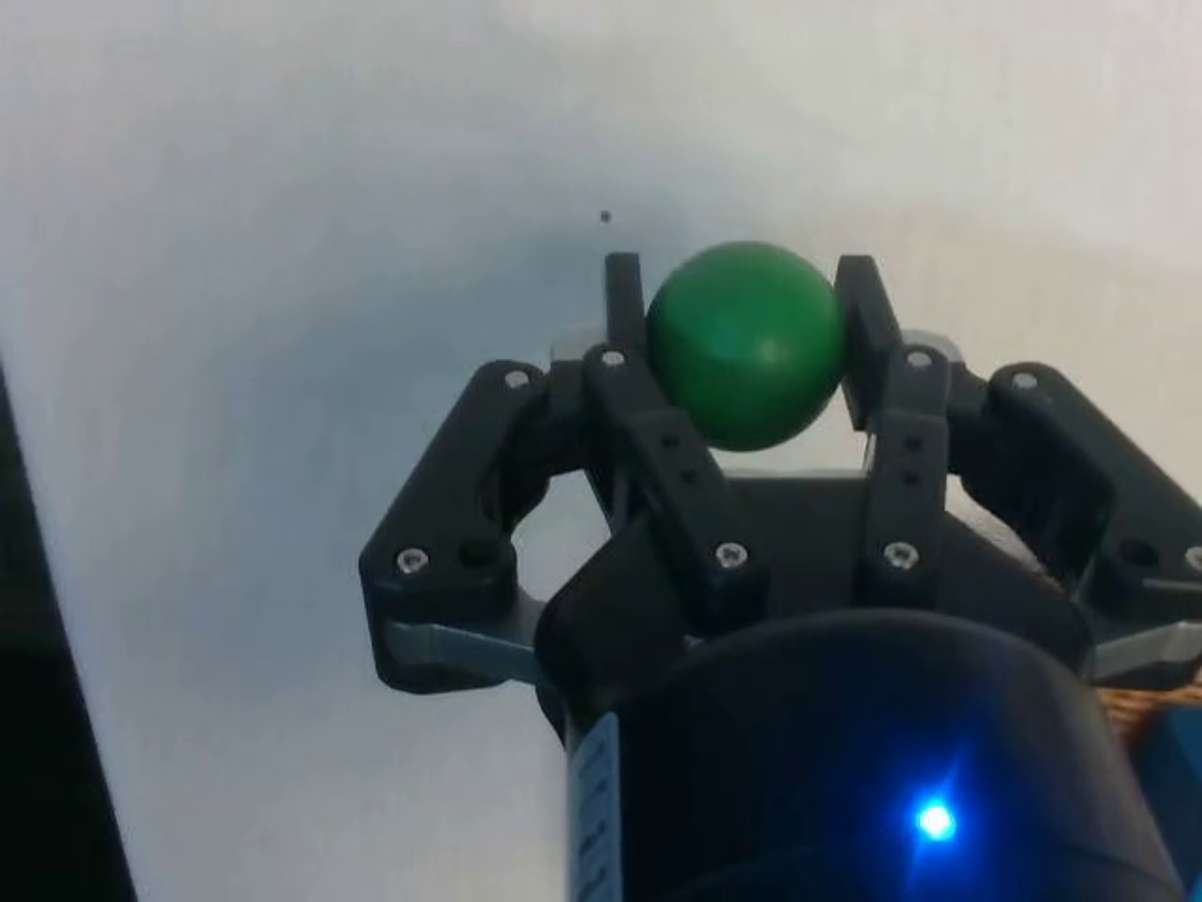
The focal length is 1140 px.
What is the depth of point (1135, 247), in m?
0.310
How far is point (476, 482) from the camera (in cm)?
16.6
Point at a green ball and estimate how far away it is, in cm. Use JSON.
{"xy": [744, 324], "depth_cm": 19.7}
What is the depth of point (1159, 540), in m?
0.154
